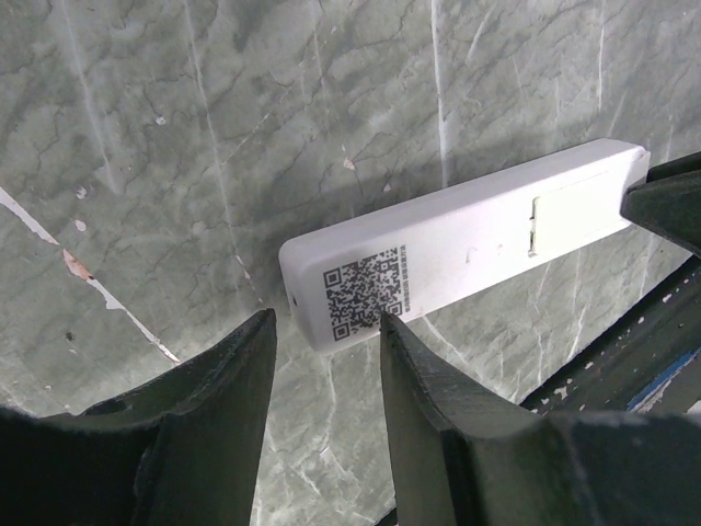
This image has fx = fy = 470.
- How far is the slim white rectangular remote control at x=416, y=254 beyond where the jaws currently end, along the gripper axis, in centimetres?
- ~1.7 cm
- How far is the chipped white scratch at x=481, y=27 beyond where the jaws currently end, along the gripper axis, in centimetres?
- ~8.1 cm
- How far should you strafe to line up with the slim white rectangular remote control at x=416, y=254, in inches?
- right: 1.1 in
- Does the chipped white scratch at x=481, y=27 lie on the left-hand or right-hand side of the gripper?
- right
